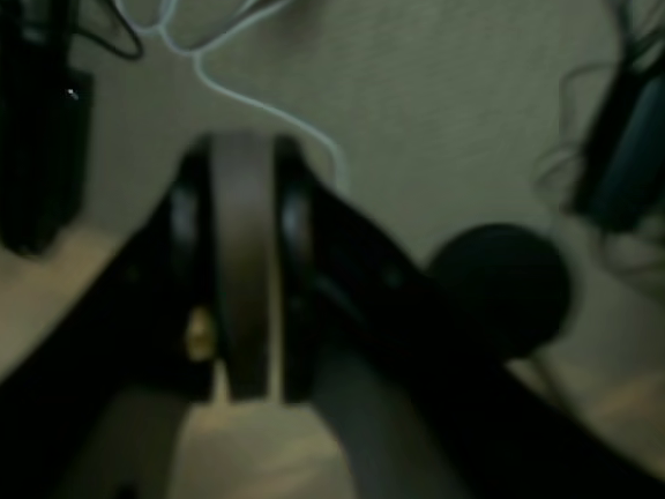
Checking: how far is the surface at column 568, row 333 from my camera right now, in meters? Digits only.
0.897
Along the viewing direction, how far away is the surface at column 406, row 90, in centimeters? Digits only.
78.0
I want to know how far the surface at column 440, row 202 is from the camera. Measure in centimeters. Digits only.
84.6
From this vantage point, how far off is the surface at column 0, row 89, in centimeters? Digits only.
73.3
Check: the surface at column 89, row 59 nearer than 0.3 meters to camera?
No
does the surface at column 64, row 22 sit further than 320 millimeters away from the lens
Yes
